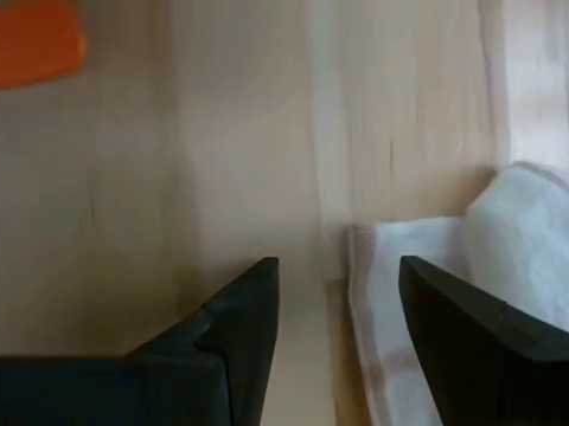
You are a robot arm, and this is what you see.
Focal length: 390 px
### For this image, is the camera closer to the spot at pixel 483,30 or not, when compared with the spot at pixel 544,311? Return JSON.
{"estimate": false}

### in the picture how much farther away the spot at pixel 402,135 is than the spot at pixel 77,90
Use mm. Return JSON.
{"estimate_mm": 37}

### How far off is the spot at pixel 402,135 from the spot at pixel 359,294 in mm? Return JSON.
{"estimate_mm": 56}

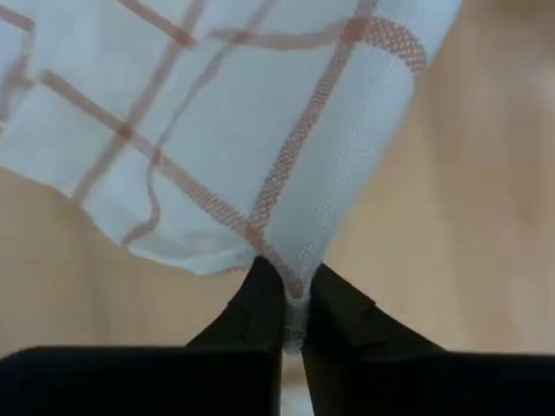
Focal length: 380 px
### in the picture how much farther away the spot at pixel 453,340 is than the spot at pixel 28,90
Use mm. Return JSON.
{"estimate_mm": 37}

### How far off is the spot at pixel 345,257 from the spot at pixel 453,340 in mm? Return JSON.
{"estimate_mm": 85}

